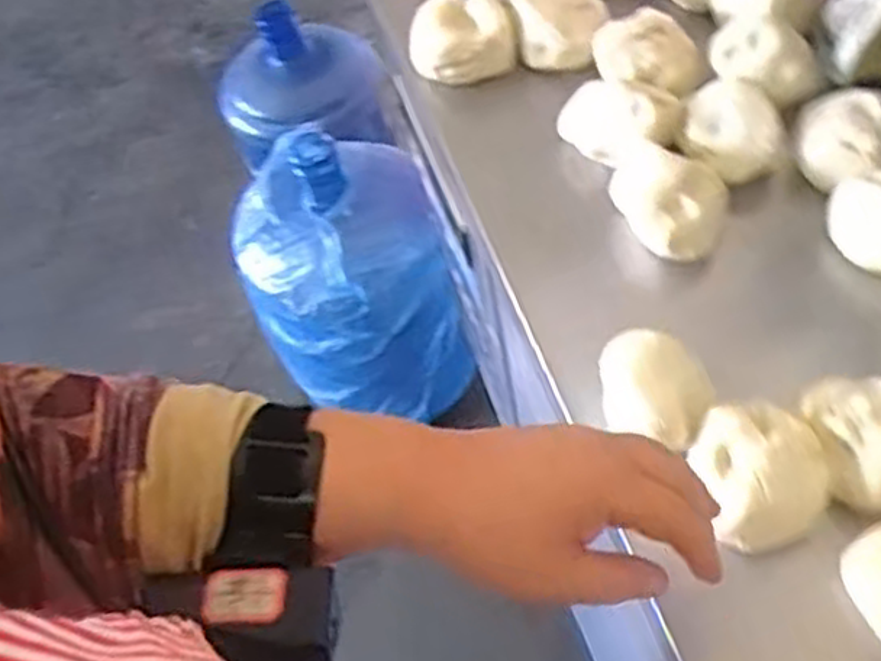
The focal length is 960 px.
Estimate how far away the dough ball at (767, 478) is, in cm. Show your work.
Opposite edges: (760, 401), (760, 554)
Physical size ≈ 8.2 cm
Apparent size = 554 − 401 = 153 px
Distance from the camera = focal length × physical size / apparent size = 960 × 8.2 / 153 = 51.5 cm
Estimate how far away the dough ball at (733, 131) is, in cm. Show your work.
Opposite edges: (731, 79), (731, 186)
Physical size ≈ 7.4 cm
Apparent size = 186 − 79 = 107 px
Distance from the camera = focal length × physical size / apparent size = 960 × 7.4 / 107 = 66.4 cm
